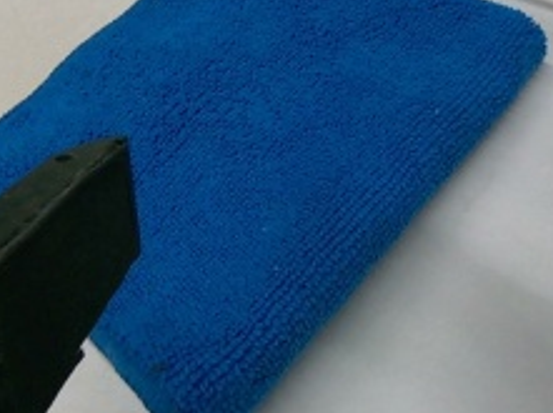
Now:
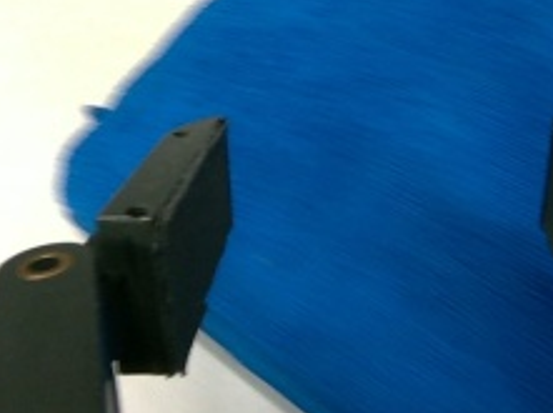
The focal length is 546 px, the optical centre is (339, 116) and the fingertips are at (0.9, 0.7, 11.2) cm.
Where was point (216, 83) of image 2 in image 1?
[93, 89]
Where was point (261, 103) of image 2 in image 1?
[120, 102]
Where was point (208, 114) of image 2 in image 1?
[82, 113]
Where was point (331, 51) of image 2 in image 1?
[186, 64]
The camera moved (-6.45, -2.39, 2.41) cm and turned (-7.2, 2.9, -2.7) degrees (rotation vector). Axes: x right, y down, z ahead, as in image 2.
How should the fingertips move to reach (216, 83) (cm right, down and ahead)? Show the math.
Match in image 1: (93, 89)
Lens distortion: small
Corrected for the turn = (93, 89) rotated by (7.2, -2.9, 2.7) degrees = (58, 5)
Shift in x = 58 - 216 = -158 px
Pixels from centre = 58 - 339 = -281 px
Depth = (focal length * move right - pixels from centre * move ahead) / shift = (546 * (-6.45) - (-281) * 2.41) / (-158) = (-3521.7 - (-677.21)) / (-158) = -2844.49 / (-158) = 18.0 cm
Right of the camera = (x - centre x) * depth / focal length = (216 - 339) * 18.0 / 546 = -4.1 cm
Down from the camera = (y - centre y) * depth / focal length = (83 - 116) * 18.0 / 546 = -1.1 cm
From the fingertips = (right, down, depth) - fingertips = (-4.1, -1.1, 18.0) - (0.9, 0.7, 11.2) = (-5.0, -1.8, 6.8) cm
If I closed now, would that point be between the fingertips? no
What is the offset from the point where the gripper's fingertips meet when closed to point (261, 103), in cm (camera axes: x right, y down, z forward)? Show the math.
Match in image 1: (120, 102)
Lens distortion: small
Corrected for the turn = (120, 102) rotated by (7.2, -2.9, 2.7) degrees = (87, 20)
Shift in x = 87 - 261 = -174 px
Pixels from centre = 87 - 339 = -252 px
Depth = (focal length * move right - pixels from centre * move ahead) / shift = (546 * (-6.45) - (-252) * 2.41) / (-174) = (-3521.7 - (-607.32)) / (-174) = -2914.38 / (-174) = 16.7 cm
Right of the camera = (x - centre x) * depth / focal length = (261 - 339) * 16.7 / 546 = -2.4 cm
Down from the camera = (y - centre y) * depth / focal length = (103 - 116) * 16.7 / 546 = -0.4 cm
From the fingertips = (right, down, depth) - fingertips = (-2.4, -0.4, 16.7) - (0.9, 0.7, 11.2) = (-3.3, -1.1, 5.5) cm
If I closed now, would that point be between the fingertips? no
